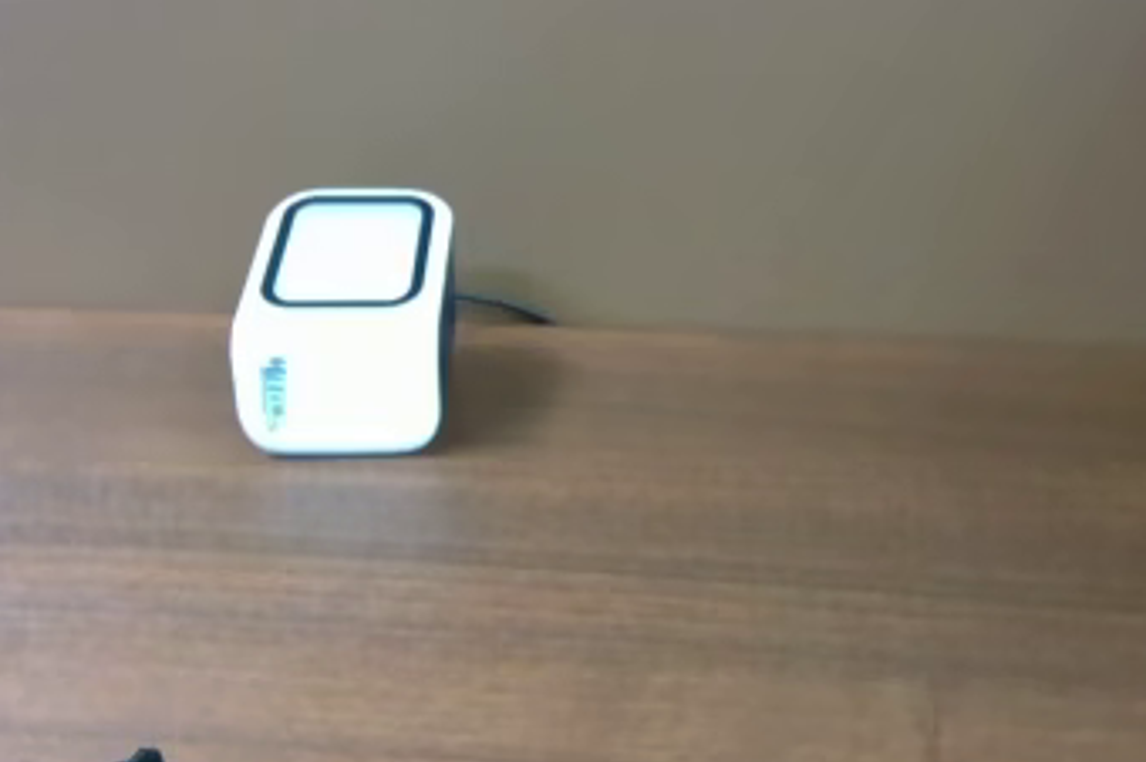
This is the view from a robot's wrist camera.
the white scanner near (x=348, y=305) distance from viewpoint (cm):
48.5
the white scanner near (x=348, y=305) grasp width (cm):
9.4
